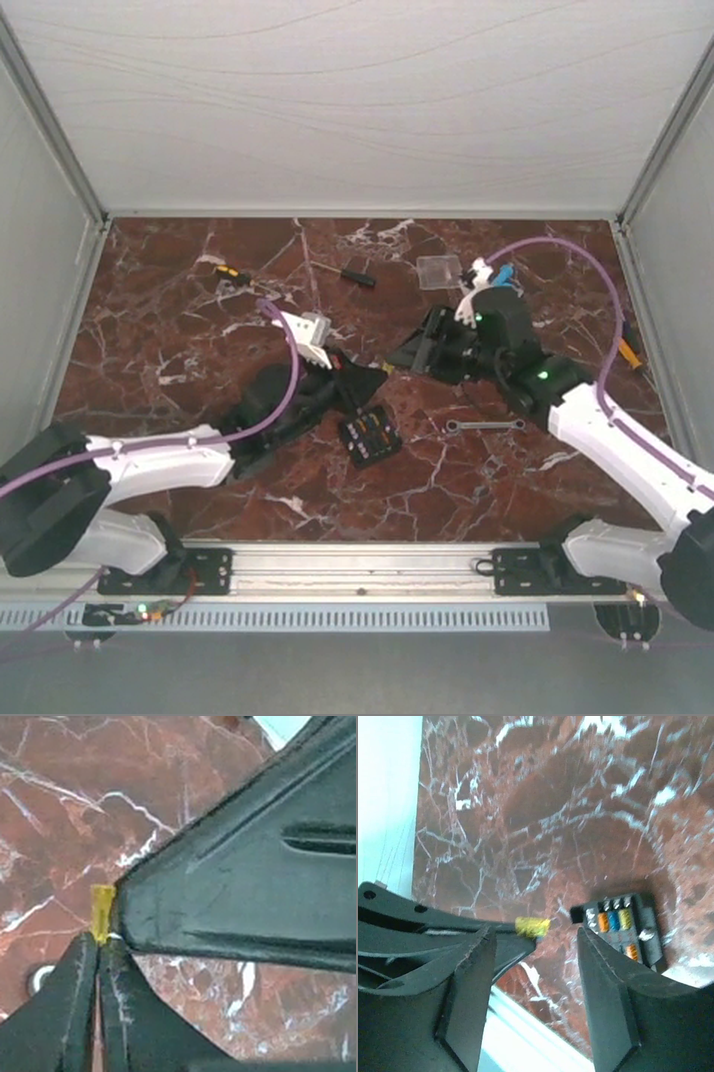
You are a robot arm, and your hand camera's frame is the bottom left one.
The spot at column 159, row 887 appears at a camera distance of 114 millimeters.
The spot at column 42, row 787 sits 399 millimeters from the camera.
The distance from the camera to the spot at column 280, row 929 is 117 millimeters.
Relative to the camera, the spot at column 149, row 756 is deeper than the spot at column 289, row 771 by 377 millimeters.
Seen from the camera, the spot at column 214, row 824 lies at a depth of 115 millimeters.
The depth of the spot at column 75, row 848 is 399 millimeters.
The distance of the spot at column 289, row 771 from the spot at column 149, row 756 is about 387 millimeters.
